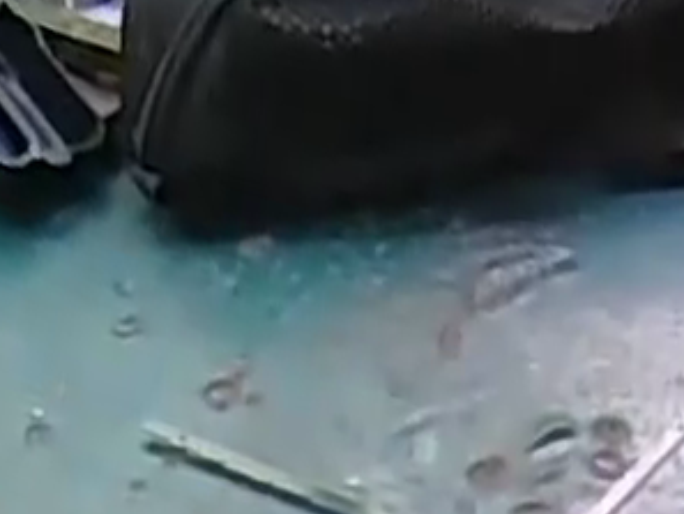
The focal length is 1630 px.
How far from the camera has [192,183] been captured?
49.5cm

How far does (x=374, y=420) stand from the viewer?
0.43 meters

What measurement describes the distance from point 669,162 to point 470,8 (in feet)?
0.27

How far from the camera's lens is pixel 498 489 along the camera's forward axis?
0.40 metres

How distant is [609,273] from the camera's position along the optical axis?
1.587ft

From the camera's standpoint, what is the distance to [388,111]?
0.50 m

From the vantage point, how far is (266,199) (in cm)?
49.9

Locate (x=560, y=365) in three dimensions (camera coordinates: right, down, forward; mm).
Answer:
(60, 30, 442)

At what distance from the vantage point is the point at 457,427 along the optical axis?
16.57 inches

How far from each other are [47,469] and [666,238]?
203 millimetres

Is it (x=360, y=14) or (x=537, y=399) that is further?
(x=360, y=14)

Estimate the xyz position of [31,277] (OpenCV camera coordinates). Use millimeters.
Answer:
(-88, 6, 477)

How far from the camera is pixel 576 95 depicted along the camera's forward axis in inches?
19.60

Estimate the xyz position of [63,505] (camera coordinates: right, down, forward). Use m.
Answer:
(-0.067, 0.060, 0.399)

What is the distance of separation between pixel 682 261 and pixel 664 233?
17 millimetres

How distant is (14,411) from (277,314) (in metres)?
0.08

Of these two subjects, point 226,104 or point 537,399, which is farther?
point 226,104

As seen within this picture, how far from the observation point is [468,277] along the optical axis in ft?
1.58

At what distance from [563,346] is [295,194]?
10.1 cm

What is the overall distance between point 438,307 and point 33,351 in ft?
0.37

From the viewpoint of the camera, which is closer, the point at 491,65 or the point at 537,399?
the point at 537,399
